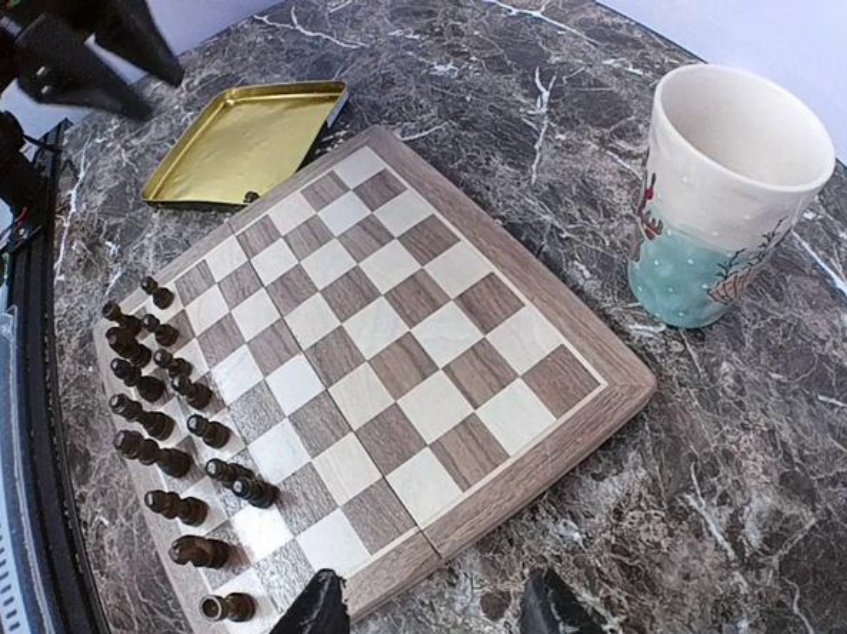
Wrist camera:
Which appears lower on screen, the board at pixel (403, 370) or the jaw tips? the jaw tips
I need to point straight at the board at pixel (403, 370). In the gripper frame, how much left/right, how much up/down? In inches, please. left 0.7, down 1.6
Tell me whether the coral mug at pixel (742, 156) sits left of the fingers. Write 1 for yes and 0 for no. 0
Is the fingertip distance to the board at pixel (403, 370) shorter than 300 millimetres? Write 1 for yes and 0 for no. 1
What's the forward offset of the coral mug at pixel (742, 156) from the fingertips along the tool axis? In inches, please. 7.2
